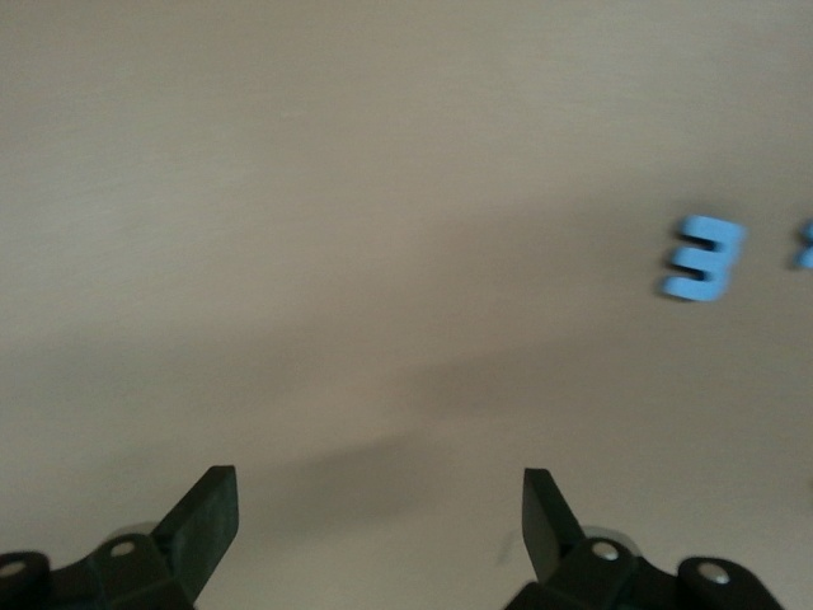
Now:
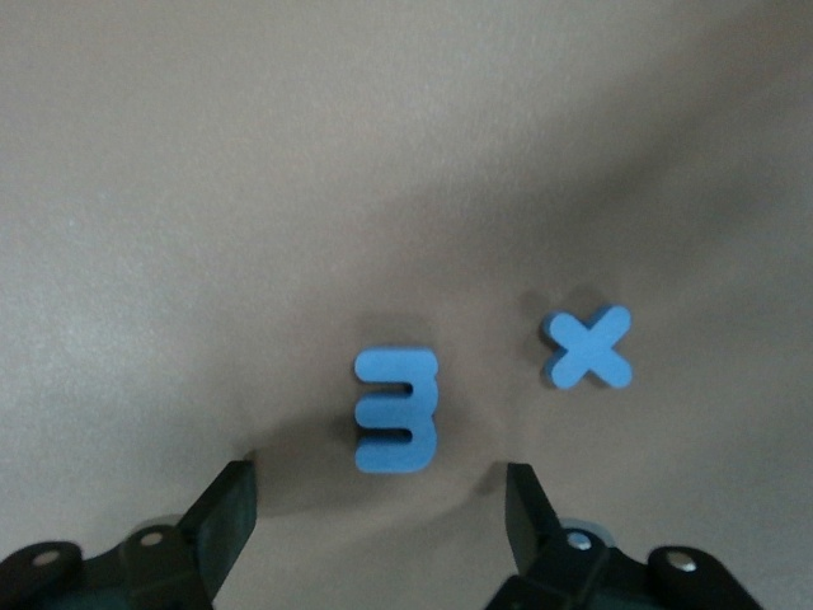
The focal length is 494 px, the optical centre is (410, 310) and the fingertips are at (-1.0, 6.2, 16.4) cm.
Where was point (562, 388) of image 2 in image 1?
[808, 268]
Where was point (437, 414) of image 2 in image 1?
[735, 268]
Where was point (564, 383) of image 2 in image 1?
[812, 267]
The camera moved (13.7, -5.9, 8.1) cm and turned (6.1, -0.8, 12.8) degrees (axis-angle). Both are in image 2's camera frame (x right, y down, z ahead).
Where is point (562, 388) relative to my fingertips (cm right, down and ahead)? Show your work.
Match in image 1: (808, 268)
Lens distortion: small
Corrected for the turn = (808, 268) rotated by (-6.1, 0.8, -12.8) degrees = (801, 232)
Parallax in x = 801 - 562 = 239 px
Pixels from centre = 801 - 410 = 391 px
Depth = (focal length * move right - pixels from centre * move ahead) / parallax = (494 * 13.7 - 391 * 8.1) / 239 = (6767.8 - 3167.1) / 239 = 3600.7 / 239 = 15.1 cm
Right of the camera = (x - centre x) * depth / focal length = (562 - 410) * 15.1 / 494 = 4.6 cm
Down from the camera = (y - centre y) * depth / focal length = (388 - 310) * 15.1 / 494 = 2.4 cm
From the fingertips = (right, down, depth) - fingertips = (4.6, 2.4, 15.1) - (-1.0, 6.2, 16.4) = (5.6, -3.8, -1.3) cm
If I closed now, would that point be between the fingertips? no
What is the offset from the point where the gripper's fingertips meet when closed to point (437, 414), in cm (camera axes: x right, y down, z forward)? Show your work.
Match in image 1: (735, 268)
Lens distortion: small
Corrected for the turn = (735, 268) rotated by (-6.1, 0.8, -12.8) degrees = (730, 249)
Parallax in x = 730 - 437 = 293 px
Pixels from centre = 730 - 410 = 320 px
Depth = (focal length * move right - pixels from centre * move ahead) / parallax = (494 * 13.7 - 320 * 8.1) / 293 = (6767.8 - 2592) / 293 = 4175.8 / 293 = 14.3 cm
Right of the camera = (x - centre x) * depth / focal length = (437 - 410) * 14.3 / 494 = 0.8 cm
Down from the camera = (y - centre y) * depth / focal length = (414 - 310) * 14.3 / 494 = 3.0 cm
From the fingertips = (right, down, depth) - fingertips = (0.8, 3.0, 14.3) - (-1.0, 6.2, 16.4) = (1.8, -3.2, -2.1) cm
If I closed now, would that point be between the fingertips? no
